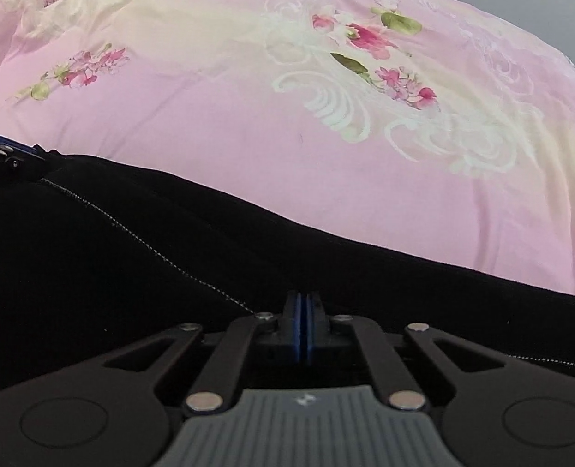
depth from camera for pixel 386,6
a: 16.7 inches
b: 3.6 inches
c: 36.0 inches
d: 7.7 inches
a
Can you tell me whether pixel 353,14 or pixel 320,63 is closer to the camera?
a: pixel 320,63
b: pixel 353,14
a
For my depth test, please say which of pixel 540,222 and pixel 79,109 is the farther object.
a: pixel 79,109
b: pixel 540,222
a
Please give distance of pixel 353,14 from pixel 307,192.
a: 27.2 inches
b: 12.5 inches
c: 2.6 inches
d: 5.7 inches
b
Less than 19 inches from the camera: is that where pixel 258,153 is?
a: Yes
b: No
a
